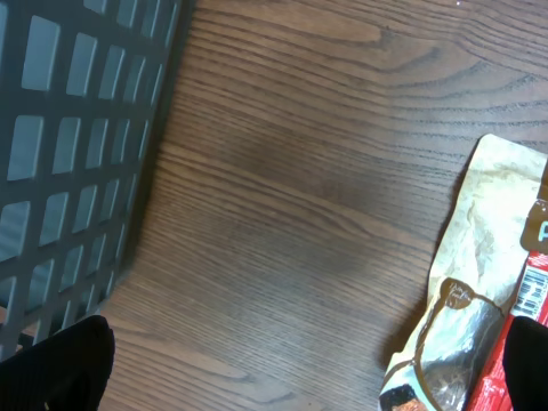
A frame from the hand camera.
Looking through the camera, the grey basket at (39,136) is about 15.1 centimetres away.
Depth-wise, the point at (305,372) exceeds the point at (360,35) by 5.2 centimetres.
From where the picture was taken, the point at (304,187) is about 27.3 centimetres away.
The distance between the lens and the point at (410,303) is 26.8 centimetres.
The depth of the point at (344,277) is 27.7 centimetres.
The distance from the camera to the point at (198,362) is 32.2 centimetres.
